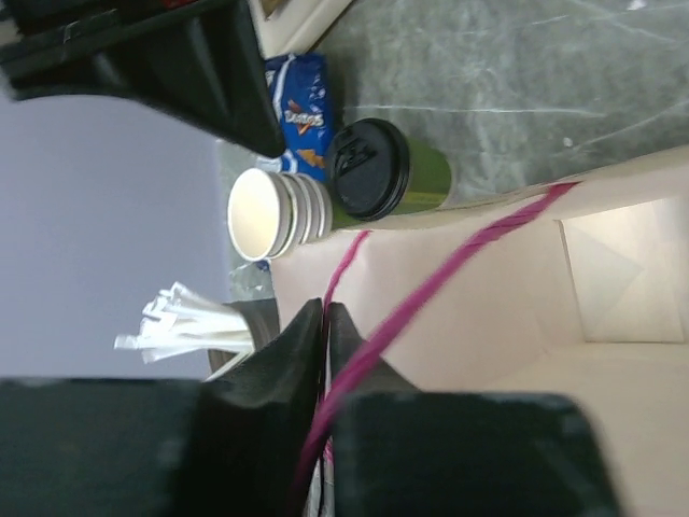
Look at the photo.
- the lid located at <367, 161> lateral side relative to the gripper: right
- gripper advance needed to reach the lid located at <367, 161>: 215 millimetres
